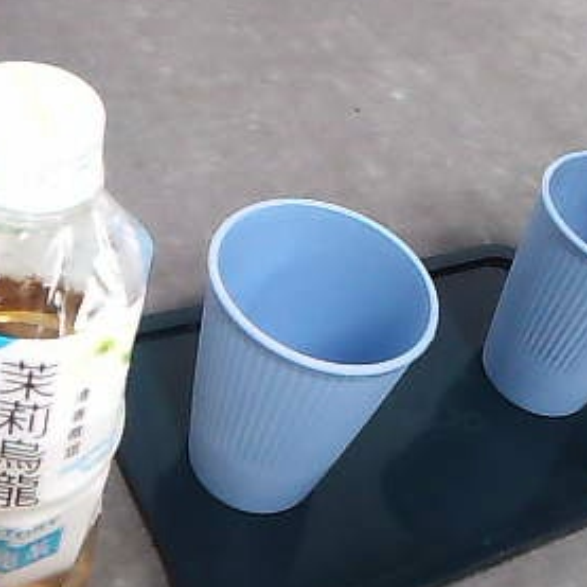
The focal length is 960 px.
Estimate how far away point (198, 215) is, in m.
0.515
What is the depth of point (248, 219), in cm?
35.0
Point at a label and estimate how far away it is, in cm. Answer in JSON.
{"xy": [3, 424], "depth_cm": 22.9}
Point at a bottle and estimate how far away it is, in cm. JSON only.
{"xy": [11, 265], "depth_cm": 21.1}
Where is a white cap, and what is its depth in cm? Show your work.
Position in the image: (26, 153)
Opposite edges: (25, 210), (30, 62)
Span in the image = sqrt((30 - 25)^2 + (210 - 62)^2) = 148 px
Actual span: about 3.3 cm
Depth = focal length * actual span / span in the image = 960 * 3.3 / 148 = 21.4 cm
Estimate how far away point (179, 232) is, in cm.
50.2
